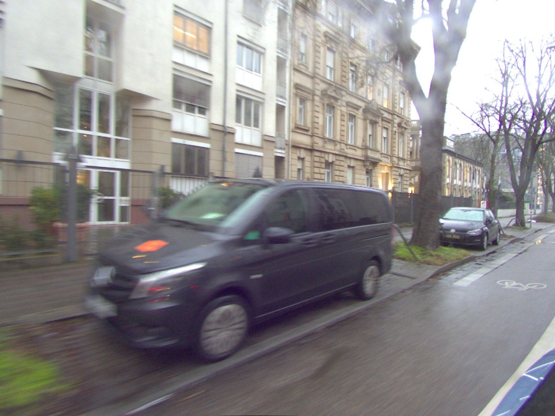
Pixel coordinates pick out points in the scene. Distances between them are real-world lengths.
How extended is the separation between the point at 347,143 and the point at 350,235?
72.4 ft

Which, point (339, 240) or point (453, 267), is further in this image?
point (453, 267)

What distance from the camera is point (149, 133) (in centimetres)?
1422

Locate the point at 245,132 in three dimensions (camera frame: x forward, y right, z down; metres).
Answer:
(18.56, -1.77, -3.95)

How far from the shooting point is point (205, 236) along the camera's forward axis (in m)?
3.45

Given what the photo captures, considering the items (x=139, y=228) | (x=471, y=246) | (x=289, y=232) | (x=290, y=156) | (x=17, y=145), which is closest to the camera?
(x=289, y=232)

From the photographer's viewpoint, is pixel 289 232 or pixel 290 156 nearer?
pixel 289 232

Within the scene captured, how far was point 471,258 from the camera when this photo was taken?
33.3 ft

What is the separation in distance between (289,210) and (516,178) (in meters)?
24.9

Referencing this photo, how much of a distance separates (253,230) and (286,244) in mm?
569

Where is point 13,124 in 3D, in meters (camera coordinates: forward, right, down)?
(10.62, -8.51, -2.60)

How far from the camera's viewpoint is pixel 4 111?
10435 mm

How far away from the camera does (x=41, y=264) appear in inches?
248

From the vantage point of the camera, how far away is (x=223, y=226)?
12.2 feet

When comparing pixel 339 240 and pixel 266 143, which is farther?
pixel 266 143

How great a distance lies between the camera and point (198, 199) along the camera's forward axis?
187 inches

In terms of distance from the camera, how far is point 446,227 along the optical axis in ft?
36.4

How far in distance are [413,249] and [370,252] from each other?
4.59 m

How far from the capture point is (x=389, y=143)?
31.7 meters

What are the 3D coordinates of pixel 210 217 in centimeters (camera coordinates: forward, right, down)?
(406, -80, 11)

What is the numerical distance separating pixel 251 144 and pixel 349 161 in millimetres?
10495

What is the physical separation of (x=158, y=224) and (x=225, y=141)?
44.5ft

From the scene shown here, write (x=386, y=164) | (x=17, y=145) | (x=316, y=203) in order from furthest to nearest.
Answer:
(x=386, y=164) > (x=17, y=145) > (x=316, y=203)
